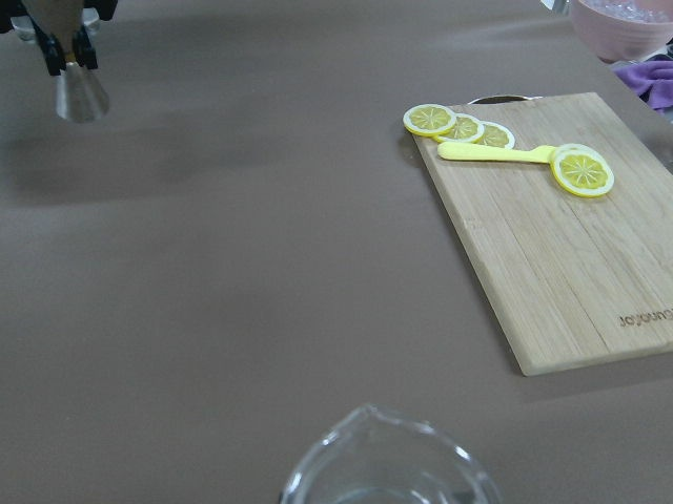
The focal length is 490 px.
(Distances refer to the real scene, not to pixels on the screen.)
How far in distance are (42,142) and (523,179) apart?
0.514 metres

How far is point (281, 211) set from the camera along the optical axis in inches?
18.68

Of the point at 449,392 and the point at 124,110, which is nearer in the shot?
the point at 449,392

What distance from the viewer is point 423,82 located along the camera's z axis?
0.630 metres

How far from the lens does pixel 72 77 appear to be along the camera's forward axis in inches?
13.54

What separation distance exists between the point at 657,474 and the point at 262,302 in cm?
30.7

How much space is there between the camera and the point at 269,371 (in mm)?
365

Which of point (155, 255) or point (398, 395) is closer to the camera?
point (398, 395)

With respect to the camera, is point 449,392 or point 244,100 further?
point 244,100

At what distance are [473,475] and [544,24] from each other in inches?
27.16

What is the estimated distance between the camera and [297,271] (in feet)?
1.401

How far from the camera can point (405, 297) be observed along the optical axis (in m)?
0.411

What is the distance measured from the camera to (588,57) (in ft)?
2.235

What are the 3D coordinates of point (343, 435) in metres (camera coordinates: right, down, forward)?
(0.004, 0.127, 0.333)

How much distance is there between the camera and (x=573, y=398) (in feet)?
1.170

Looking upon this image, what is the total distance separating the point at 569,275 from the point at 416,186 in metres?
0.171

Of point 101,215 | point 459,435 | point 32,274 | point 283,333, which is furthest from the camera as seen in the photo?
point 101,215

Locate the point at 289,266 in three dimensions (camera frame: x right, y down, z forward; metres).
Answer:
(-0.043, 0.014, 0.430)

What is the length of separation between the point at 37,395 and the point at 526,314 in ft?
1.214

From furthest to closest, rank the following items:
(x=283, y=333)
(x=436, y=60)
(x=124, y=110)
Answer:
(x=436, y=60) → (x=124, y=110) → (x=283, y=333)

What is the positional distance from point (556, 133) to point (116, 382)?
495 millimetres

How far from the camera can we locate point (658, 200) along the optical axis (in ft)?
1.539

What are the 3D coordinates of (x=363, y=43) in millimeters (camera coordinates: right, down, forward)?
(36, -296, 694)
